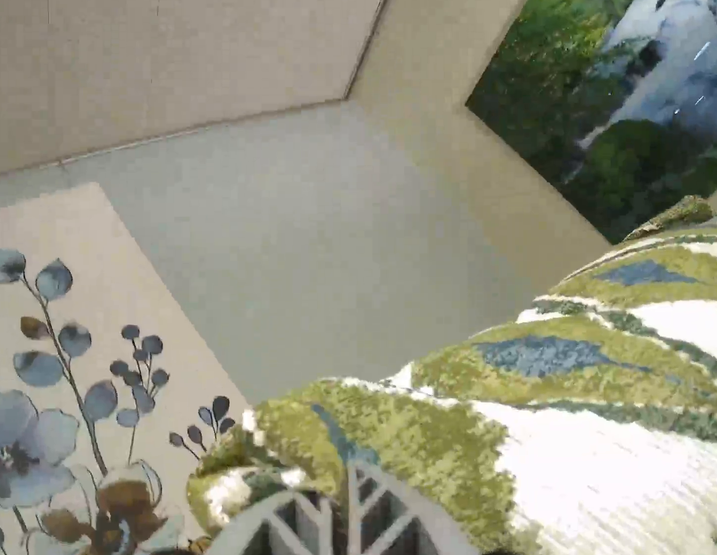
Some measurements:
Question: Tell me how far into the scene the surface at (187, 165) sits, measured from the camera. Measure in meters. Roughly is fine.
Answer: 1.53 m

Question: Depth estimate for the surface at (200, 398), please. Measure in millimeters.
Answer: 1050 mm

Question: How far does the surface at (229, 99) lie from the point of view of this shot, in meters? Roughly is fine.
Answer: 1.70 m

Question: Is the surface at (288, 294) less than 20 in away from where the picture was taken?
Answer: Nope

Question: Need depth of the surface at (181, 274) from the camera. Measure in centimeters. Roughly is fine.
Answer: 127 cm

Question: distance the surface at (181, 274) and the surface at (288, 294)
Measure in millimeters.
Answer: 298 mm

